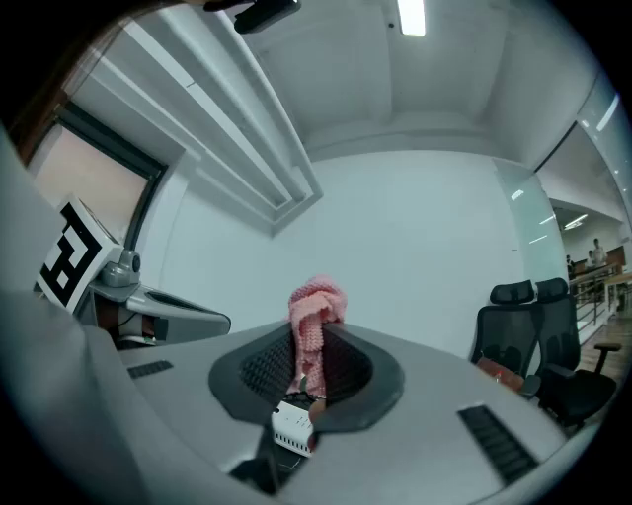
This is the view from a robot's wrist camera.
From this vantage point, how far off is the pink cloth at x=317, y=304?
Around 90 millimeters
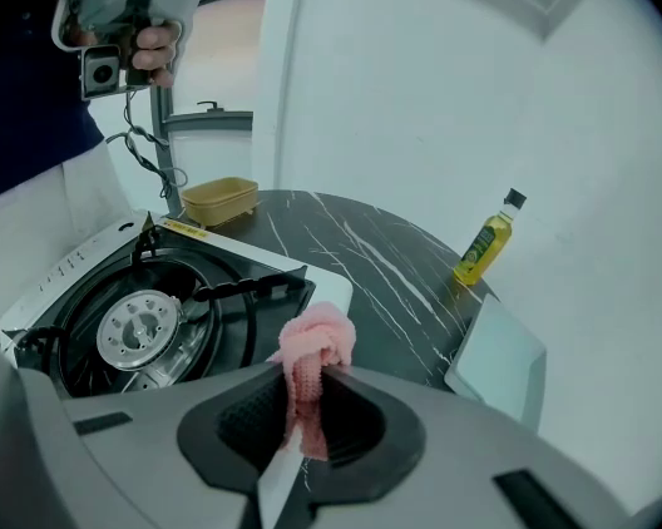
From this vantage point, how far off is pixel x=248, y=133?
Around 885 millimeters
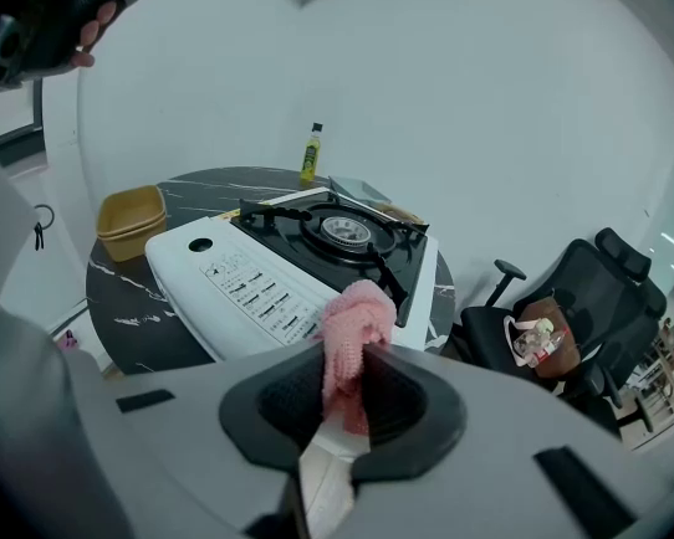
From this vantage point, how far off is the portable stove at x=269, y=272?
Around 158 millimeters
